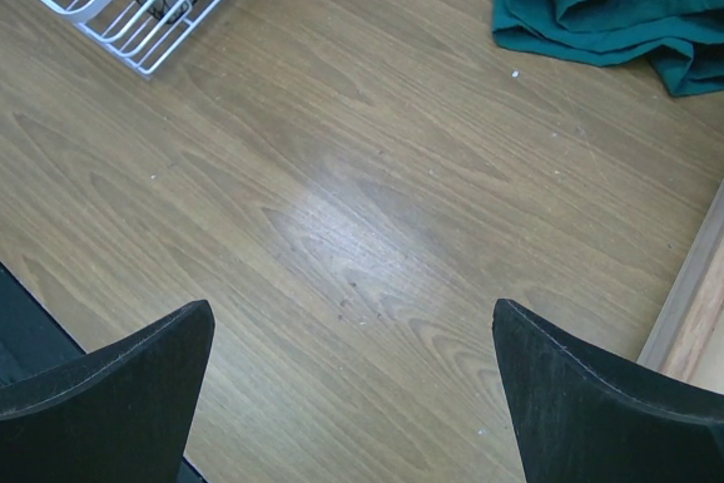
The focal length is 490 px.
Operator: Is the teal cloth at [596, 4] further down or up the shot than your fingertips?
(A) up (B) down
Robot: A
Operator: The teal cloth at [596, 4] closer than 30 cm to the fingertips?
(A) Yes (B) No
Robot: B
